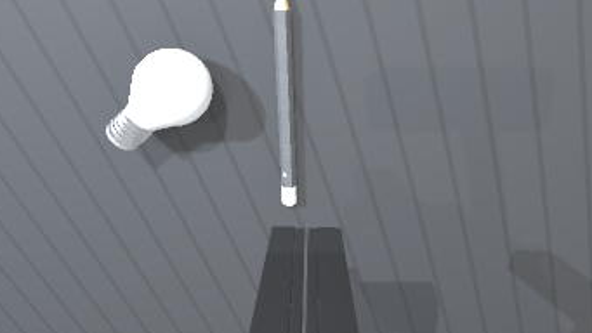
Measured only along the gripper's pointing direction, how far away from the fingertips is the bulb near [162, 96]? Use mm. 74 millimetres.
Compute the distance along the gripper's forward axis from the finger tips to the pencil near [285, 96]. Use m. 0.098 metres.
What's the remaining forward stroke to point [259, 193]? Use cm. 10.4 centimetres.
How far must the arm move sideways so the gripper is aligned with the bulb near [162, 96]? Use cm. 5.9 centimetres to the left.
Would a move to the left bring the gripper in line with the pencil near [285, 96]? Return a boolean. True
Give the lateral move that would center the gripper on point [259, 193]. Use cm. 2.7 centimetres to the left.
